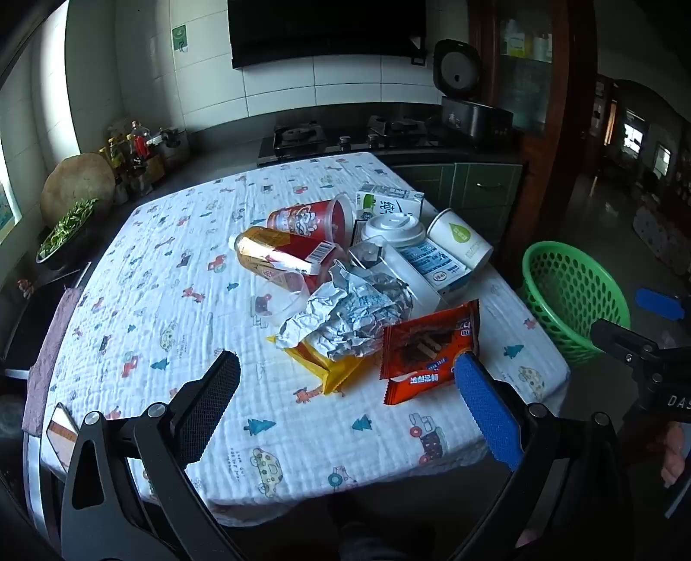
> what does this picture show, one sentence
A gripper's view of a heap of used-looking packaging on a cloth-covered table in a kitchen.
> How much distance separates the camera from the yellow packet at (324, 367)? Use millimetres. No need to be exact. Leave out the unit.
242
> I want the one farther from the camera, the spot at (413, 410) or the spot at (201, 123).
spot at (201, 123)
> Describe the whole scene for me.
A kitchen table with a printed white cloth holds a pile of packaging, including a bottle, cups, cartons, crumpled foil and snack wrappers. Behind it are a counter with a gas stove and a dark cooker with its lid up, and a green plastic basket stands on the floor to the right. Gripper jaws show along the bottom edge, and another gripper is partly visible on the right.
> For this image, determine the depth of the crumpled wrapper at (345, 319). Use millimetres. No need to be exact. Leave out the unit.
221
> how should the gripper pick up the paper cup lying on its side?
Light squeeze across the sides, don't crush it.
